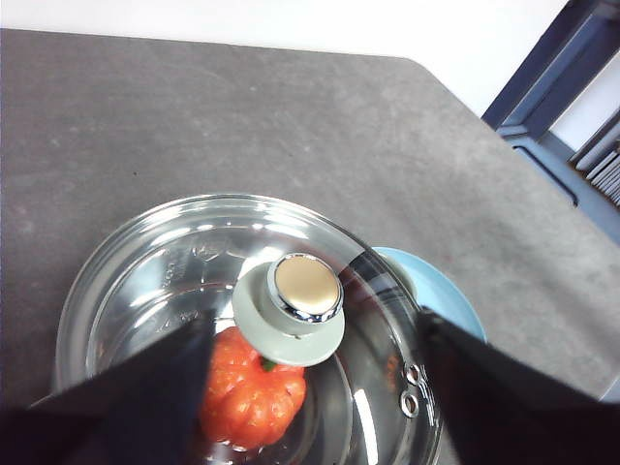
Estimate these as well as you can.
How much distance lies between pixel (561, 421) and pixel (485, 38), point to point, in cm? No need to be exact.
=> about 135 cm
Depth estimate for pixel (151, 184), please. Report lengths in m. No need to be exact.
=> about 0.51 m
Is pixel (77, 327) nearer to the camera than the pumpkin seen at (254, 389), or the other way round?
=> pixel (77, 327)
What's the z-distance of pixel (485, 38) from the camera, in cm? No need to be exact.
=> about 121 cm
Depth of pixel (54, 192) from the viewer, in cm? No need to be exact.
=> about 45 cm
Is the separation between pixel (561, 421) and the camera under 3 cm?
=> no
